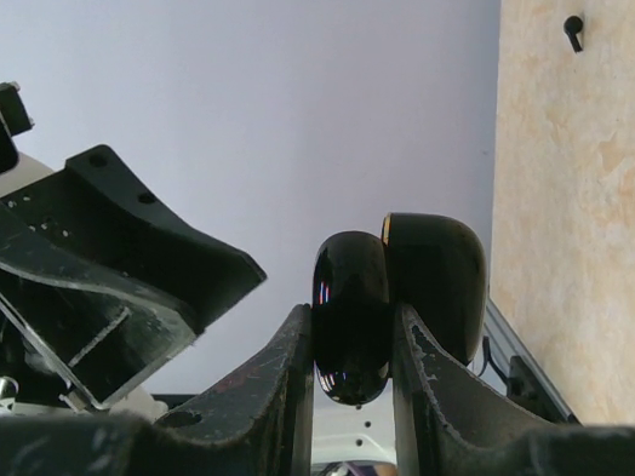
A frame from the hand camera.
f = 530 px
the spot at (x=355, y=158) depth (from camera): 30.6 inches
viewer distance to the spot at (x=217, y=74): 29.8 inches
the spot at (x=272, y=160) z distance from camera: 30.9 inches
line length the spot at (x=217, y=74) to the spot at (x=353, y=223): 11.4 inches
depth reading for the spot at (x=273, y=416): 3.0 inches
